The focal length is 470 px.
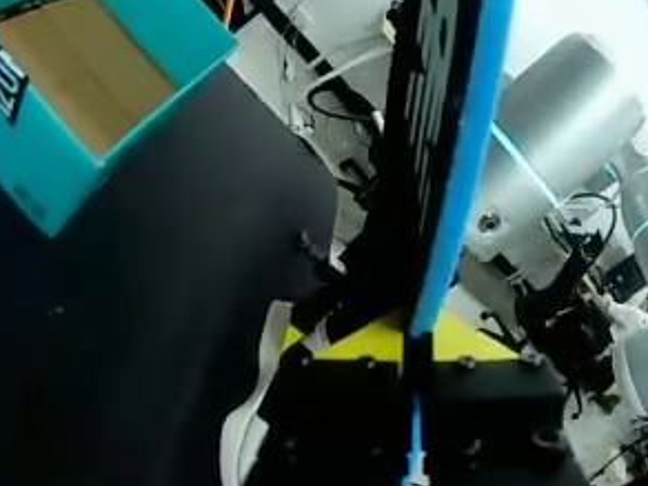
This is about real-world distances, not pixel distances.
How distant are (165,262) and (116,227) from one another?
80 millimetres

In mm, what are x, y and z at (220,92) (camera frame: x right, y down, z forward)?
(-212, -288, 882)

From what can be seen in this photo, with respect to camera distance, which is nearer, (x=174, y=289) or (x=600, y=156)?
(x=600, y=156)

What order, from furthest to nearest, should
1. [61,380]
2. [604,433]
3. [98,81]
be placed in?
1. [604,433]
2. [98,81]
3. [61,380]

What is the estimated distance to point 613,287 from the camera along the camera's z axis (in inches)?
159.57

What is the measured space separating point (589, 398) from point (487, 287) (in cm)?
213.5

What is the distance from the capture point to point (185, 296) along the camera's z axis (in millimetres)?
602

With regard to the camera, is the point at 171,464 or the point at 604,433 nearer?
the point at 171,464

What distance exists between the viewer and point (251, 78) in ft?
8.93

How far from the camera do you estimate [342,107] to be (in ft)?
11.49

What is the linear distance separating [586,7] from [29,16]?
349.6 cm

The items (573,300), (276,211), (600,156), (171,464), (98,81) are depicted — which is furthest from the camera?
(573,300)

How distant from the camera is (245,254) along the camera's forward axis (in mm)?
732

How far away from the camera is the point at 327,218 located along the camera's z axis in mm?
975

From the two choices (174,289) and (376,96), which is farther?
(376,96)

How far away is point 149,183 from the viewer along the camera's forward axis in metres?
0.64

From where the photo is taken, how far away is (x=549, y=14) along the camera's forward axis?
9.157 ft

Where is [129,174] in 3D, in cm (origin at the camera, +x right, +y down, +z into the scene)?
(-27.6, -8.3, 61.6)

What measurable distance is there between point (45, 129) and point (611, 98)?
47.8cm

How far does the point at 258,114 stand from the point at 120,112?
0.37m

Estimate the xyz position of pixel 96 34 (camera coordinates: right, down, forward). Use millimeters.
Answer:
(-390, -312, 650)

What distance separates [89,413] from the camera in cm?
42.1

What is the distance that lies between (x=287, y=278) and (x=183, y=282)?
0.22 metres
